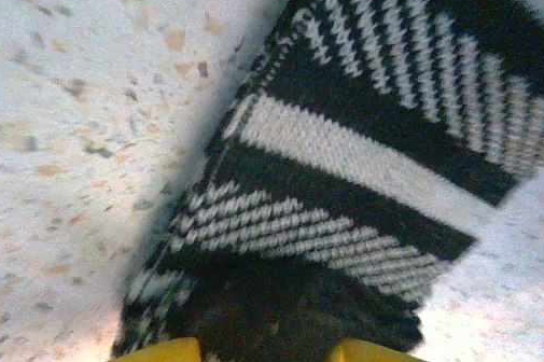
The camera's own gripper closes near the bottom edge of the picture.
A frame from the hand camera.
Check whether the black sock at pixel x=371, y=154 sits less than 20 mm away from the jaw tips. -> no
